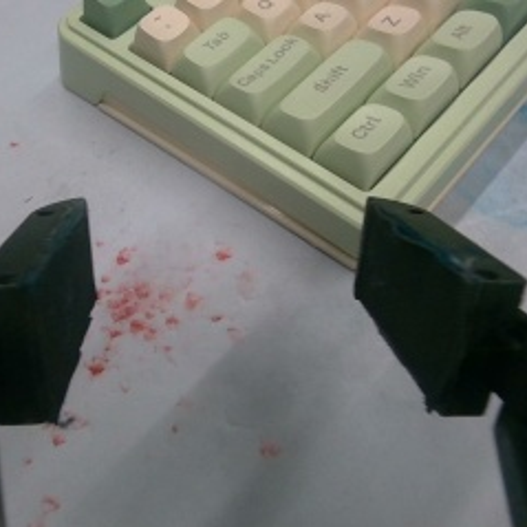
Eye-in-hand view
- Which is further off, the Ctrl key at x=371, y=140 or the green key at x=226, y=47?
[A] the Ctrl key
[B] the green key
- B
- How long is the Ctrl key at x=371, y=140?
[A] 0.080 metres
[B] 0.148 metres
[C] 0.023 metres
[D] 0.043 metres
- C
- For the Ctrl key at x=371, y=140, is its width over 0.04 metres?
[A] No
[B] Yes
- A
